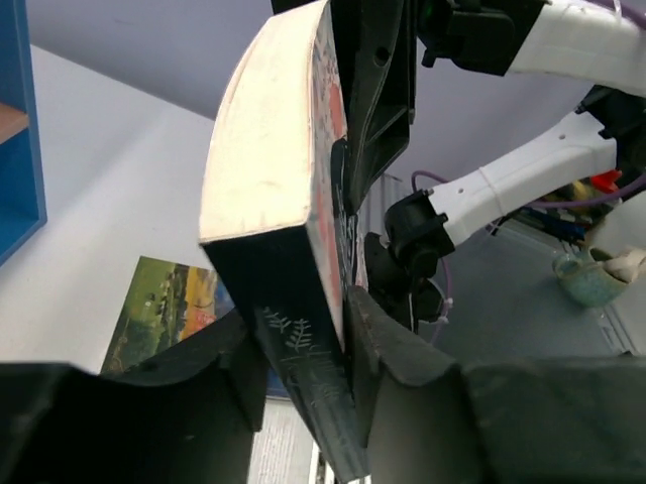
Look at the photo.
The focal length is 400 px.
What's the 3D distance pixel (197, 175) to pixel (266, 113)? Reply in plain English. Answer: It's about 0.521m.
Which sits in front relative to the camera, pixel (170, 277) or pixel (197, 175)? Reply in plain English. Answer: Pixel (170, 277).
Tell me the distance from the viewpoint to pixel (61, 153). Reply in plain English. Answer: That's 0.500m.
How far is pixel (170, 277) away from pixel (61, 153)? Reply in plain English. Answer: It comes to 0.234m.
From the viewpoint of this shot, is pixel (266, 113) under 0.2m away? Reply YES or NO. Answer: YES
